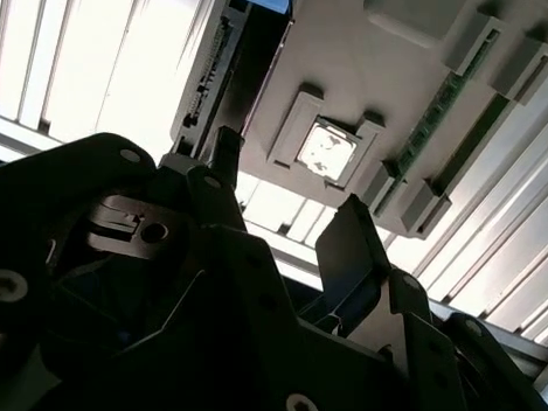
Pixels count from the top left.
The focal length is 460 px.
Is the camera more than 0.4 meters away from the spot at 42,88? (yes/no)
No.
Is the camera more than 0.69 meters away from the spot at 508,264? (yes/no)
No.
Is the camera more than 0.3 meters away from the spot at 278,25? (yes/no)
No.
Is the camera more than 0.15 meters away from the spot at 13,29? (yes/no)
Yes.
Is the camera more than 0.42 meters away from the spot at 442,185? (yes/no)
No.
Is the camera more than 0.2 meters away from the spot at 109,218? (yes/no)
No.
